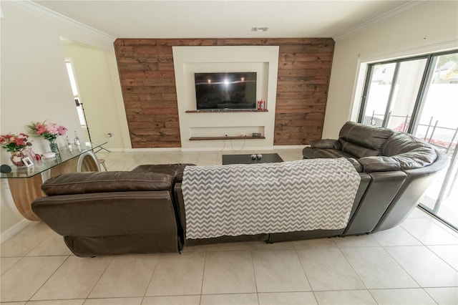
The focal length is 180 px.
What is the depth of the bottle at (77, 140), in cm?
255.3
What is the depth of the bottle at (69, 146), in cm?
243.4
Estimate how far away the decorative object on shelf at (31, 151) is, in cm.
196.9
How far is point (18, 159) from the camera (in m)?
1.825
